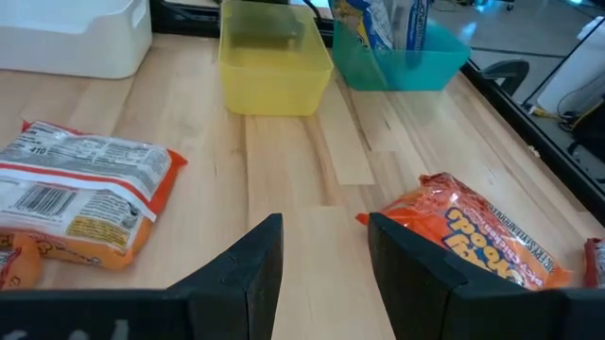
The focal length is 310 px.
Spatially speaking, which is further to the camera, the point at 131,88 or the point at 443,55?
the point at 443,55

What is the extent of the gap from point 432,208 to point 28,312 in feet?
0.871

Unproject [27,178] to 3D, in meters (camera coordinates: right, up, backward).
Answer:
(-0.201, -0.005, -0.224)

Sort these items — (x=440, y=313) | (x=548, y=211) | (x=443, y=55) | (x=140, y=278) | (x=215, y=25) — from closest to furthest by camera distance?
(x=440, y=313) < (x=140, y=278) < (x=548, y=211) < (x=443, y=55) < (x=215, y=25)

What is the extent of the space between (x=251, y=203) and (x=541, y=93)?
2.902m

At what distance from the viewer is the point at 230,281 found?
6.0 cm

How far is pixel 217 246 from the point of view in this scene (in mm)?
251

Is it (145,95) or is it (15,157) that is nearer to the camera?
(15,157)

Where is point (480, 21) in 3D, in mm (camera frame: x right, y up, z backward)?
(1964, 1642, -3313)

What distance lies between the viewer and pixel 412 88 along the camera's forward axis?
1.534 ft

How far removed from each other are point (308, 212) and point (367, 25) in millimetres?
256

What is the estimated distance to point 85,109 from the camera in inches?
13.18

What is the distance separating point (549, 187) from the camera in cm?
36.7

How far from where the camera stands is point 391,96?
449mm

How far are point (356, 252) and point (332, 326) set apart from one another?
0.218 feet

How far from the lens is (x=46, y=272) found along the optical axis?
216mm

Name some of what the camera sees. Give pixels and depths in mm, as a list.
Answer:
- orange-red packet (473,237): 246 mm
- silver-white packet (86,184): 229 mm

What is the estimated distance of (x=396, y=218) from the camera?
9.92 inches
